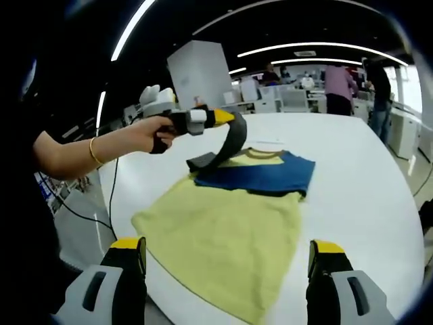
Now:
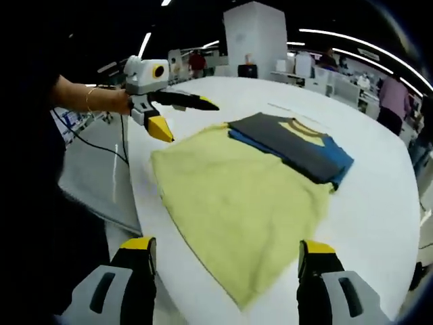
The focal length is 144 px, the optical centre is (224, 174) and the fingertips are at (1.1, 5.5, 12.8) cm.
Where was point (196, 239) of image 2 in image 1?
[197, 284]
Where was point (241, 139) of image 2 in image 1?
[207, 184]
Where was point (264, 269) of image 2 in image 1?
[264, 286]
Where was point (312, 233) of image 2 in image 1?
[295, 243]
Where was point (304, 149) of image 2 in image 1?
[265, 173]
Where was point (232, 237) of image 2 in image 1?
[225, 272]
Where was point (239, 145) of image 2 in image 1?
[207, 190]
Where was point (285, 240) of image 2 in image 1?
[273, 258]
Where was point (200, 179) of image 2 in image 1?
[182, 231]
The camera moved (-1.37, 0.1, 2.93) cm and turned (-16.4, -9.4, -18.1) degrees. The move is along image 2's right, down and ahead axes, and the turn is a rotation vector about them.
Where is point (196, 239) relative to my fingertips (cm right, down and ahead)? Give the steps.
Same point in image 1: (197, 284)
Lens distortion: too large to triangulate
Depth by eye ≈ 18.0 cm
Right of the camera ≈ -3.9 cm
Down from the camera ≈ 8.8 cm
Offset = (right, down, depth) - fingertips = (-3.9, 8.8, 18.0) - (1.1, 5.5, 12.8) = (-5.0, 3.3, 5.2) cm
Between the fingers? no
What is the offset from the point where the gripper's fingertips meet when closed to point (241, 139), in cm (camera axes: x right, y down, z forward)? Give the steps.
Same point in image 1: (207, 184)
Lens distortion: small
Without the rotation = (207, 184) rotated by (16.4, 9.4, 18.1) degrees = (235, 141)
Parallax in x = 235 - 241 = -6 px, too small to triangulate
Depth by eye ≈ 34.1 cm
Right of the camera ≈ 4.1 cm
Down from the camera ≈ -8.6 cm
Offset = (right, down, depth) - fingertips = (4.1, -8.6, 34.1) - (1.1, 5.5, 12.8) = (3.0, -14.1, 21.3) cm
Between the fingers? no
